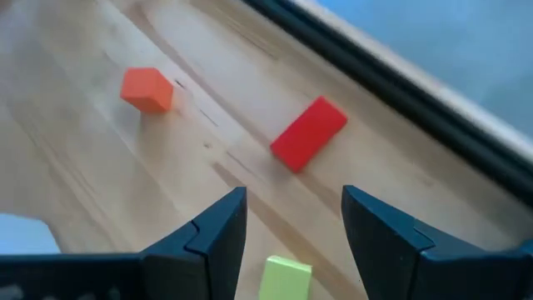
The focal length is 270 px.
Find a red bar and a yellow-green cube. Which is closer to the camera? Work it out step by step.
Red bar: at (310, 134), depth ≈ 21.6 cm
Yellow-green cube: at (288, 277), depth ≈ 17.4 cm
Comparison: 17.4 < 21.6
Closer: yellow-green cube
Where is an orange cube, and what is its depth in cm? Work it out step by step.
Pixel: (147, 89)
Edge pixels: (145, 112), (149, 67)
Apparent size = √((149 − 145)² + (112 − 67)²) = 45 px
Real size ≈ 4.1 cm
Distance from the camera = focal length × real size / apparent size = 270 × 4.1 / 45 = 24.6 cm
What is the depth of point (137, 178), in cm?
24.0
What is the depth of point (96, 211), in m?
0.24
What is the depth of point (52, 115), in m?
0.27
